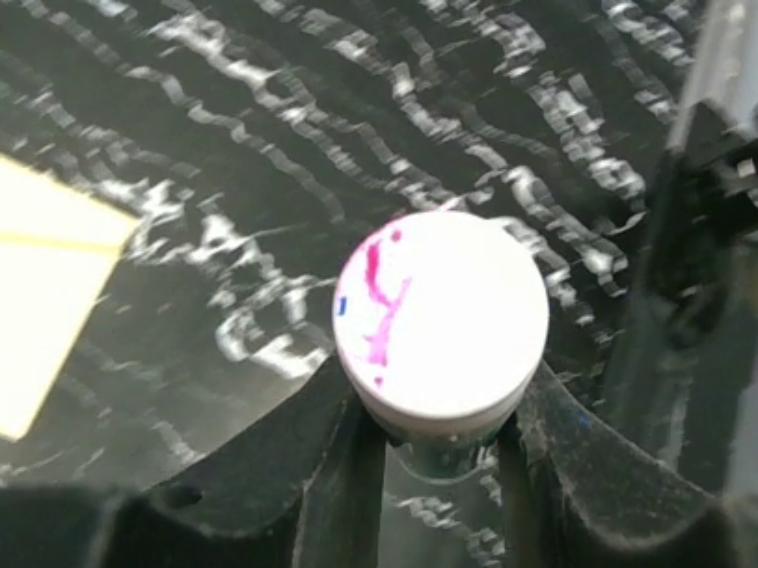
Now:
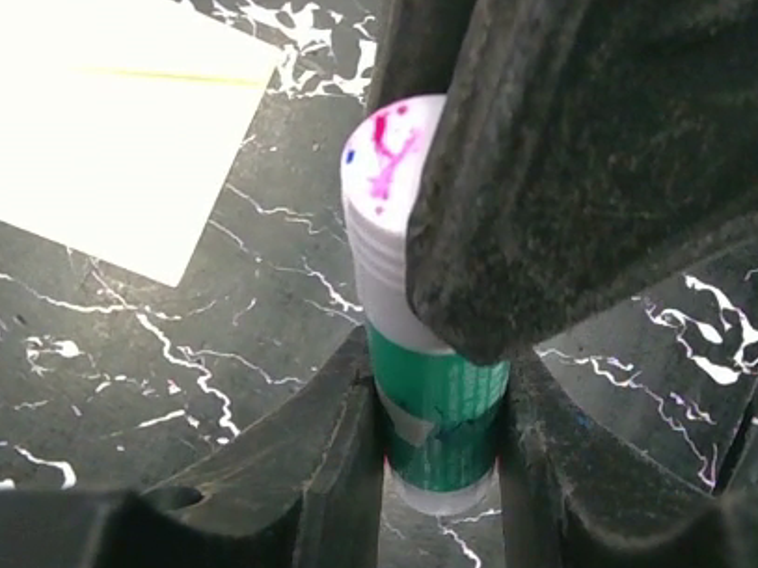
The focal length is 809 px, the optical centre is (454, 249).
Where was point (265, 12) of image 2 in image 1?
[122, 186]
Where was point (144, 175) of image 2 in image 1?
out of view
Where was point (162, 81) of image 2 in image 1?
[21, 243]
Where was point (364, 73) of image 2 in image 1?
[211, 243]
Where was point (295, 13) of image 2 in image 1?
[150, 189]
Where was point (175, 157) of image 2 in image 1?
[29, 313]
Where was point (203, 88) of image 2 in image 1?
[60, 251]
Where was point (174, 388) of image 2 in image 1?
hidden
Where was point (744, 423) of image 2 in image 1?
hidden
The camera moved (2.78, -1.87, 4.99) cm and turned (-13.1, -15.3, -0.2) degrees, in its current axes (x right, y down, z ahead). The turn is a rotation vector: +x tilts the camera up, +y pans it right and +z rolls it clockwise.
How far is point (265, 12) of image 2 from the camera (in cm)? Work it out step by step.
Same point in image 1: (122, 186)
Lens distortion: small
Corrected for the turn = (122, 186) rotated by (13.1, 15.3, 0.2) degrees = (347, 3)
Shift in x = 347 − 265 = 82 px
Pixels from centre = 347 − 454 = -107 px
Depth = (focal length × move right − pixels from centre × move ahead) / shift = (809 × 2.78 − (-107) × 4.99) / 82 = (2249.02 − (-533.93)) / 82 = 2782.95 / 82 = 33.9 cm
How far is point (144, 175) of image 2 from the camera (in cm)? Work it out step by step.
Same point in image 1: out of view, so can't triangulate
Depth by eye ≈ 32.4 cm
